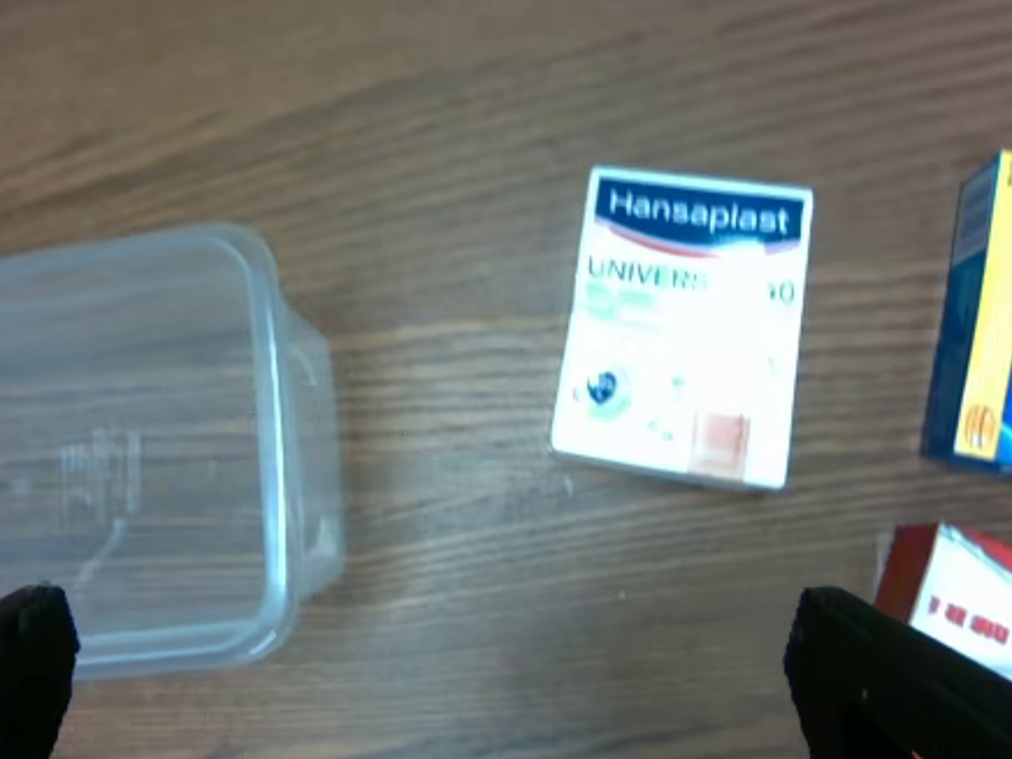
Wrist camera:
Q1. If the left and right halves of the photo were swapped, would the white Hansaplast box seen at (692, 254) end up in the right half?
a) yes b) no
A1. b

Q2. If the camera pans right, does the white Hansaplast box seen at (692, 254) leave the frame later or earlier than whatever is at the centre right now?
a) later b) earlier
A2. a

